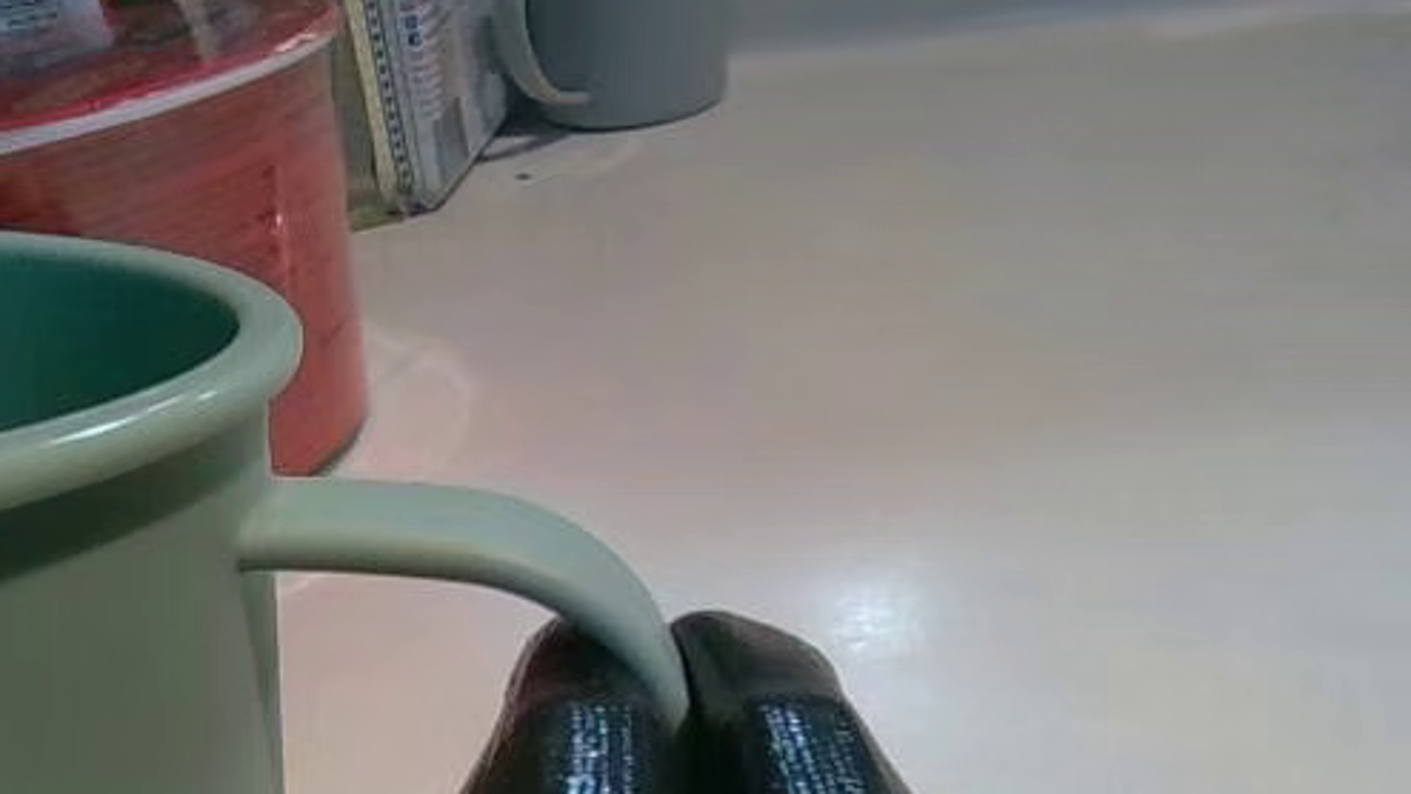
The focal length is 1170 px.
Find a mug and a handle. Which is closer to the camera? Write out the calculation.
Mug: pixel (601, 38), depth ≈ 42.4 cm
Handle: pixel (315, 524), depth ≈ 8.8 cm
Comparison: 8.8 < 42.4
Closer: handle
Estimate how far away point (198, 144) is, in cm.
19.9
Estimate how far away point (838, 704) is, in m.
0.08
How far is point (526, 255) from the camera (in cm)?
34.7
